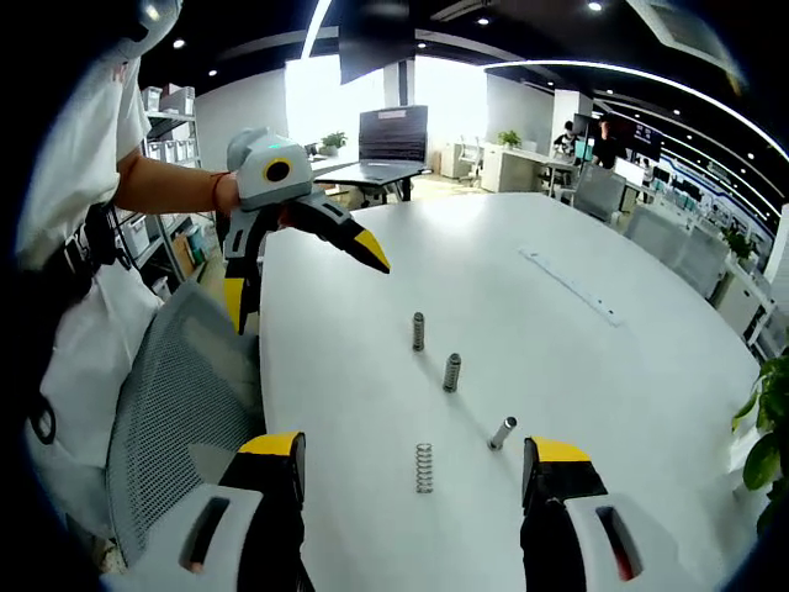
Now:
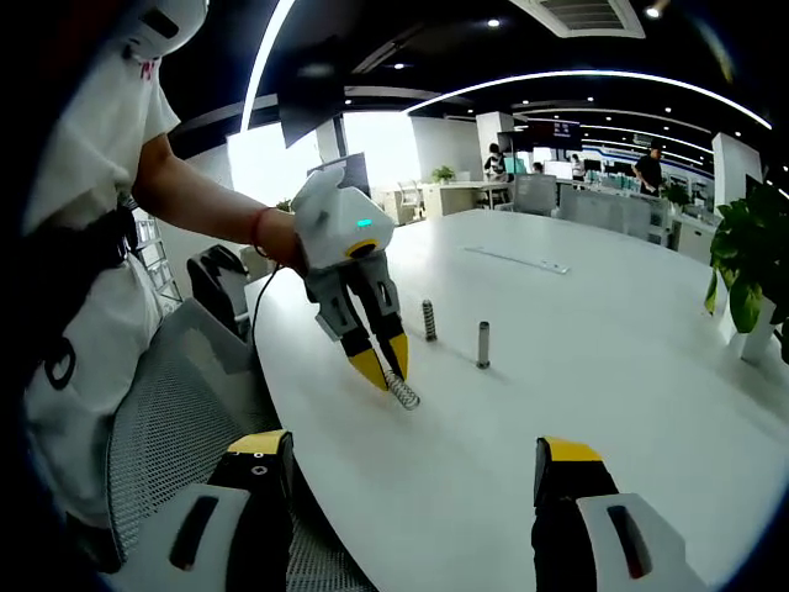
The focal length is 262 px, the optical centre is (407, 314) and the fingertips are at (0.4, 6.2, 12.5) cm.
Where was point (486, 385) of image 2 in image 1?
[488, 472]
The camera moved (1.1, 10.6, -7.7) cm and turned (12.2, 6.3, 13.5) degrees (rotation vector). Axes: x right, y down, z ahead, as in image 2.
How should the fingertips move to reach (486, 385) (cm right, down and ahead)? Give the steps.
Match in image 1: (488, 472)
Lens distortion: too large to triangulate
Estimated depth ≈ 27.4 cm
Right of the camera ≈ 8.8 cm
Down from the camera ≈ 7.9 cm
Offset = (right, down, depth) − fingertips = (8.8, 7.9, 27.4) − (0.4, 6.2, 12.5) = (8.4, 1.7, 14.9) cm
Would closing now pinch that exact spot? no
